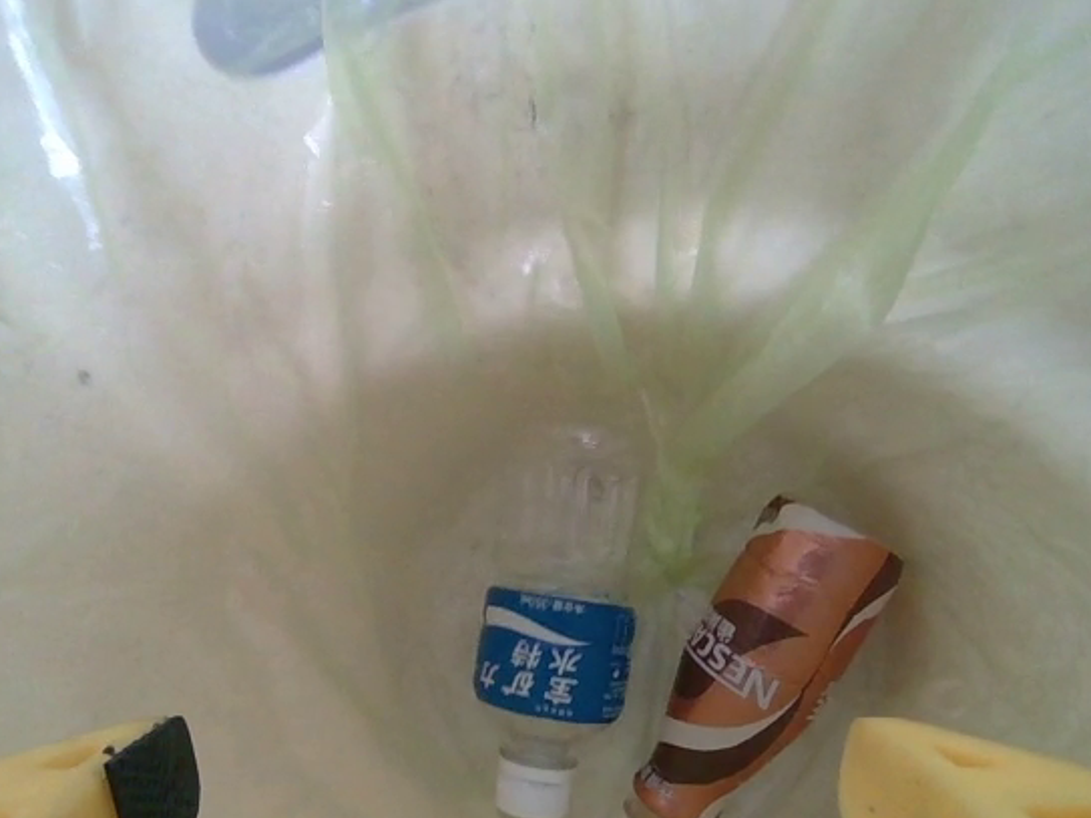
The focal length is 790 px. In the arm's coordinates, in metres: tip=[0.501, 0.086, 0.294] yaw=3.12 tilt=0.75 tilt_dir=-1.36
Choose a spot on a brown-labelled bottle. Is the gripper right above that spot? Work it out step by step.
Brown-labelled bottle: pixel (754, 672)
Spot straight below the gripper: (639, 699)
Error right in the picture ≈ 0.046 m
Error up in the picture ≈ 0.011 m
Picture right, in the arm's axes = (cos(yaw), sin(yaw)) = (cos(3.12), sin(3.12)) = (-1.000, 0.022)
Picture up, in the arm's axes = (-sin(yaw), cos(yaw)) = (-0.022, -1.000)
Move = error right * picture right + error up * picture up = 0.046 * (-1.000, 0.022) + 0.011 * (-0.022, -1.000) = (-0.046, -0.010) m
Goal = tip + move = (0.501, 0.086) + (-0.046, -0.010) = (0.455, 0.076) m
Distance to move = sqrt((-0.046)^2 + (-0.010)^2) = 0.047 m
Lined up (within 0.02 m)? 0.047 >= 0.02, so no
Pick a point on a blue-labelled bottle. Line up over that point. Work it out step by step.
Blue-labelled bottle: pixel (557, 662)
Spot straight below the gripper: (639, 699)
Error right in the picture ≈ -0.027 m
Error up in the picture ≈ 0.015 m
Picture right, in the arm's axes = (cos(yaw), sin(yaw)) = (cos(3.12), sin(3.12)) = (-1.000, 0.022)
Picture up, in the arm's axes = (-sin(yaw), cos(yaw)) = (-0.022, -1.000)
Move = error right * picture right + error up * picture up = -0.027 * (-1.000, 0.022) + 0.015 * (-0.022, -1.000) = (0.027, -0.016) m
Goal = tip + move = (0.501, 0.086) + (0.027, -0.016) = (0.528, 0.070) m
Distance to move = sqrt(0.027^2 + (-0.016)^2) = 0.031 m
Lined up to begin with (within 0.02 m)? 0.031 >= 0.02, so no
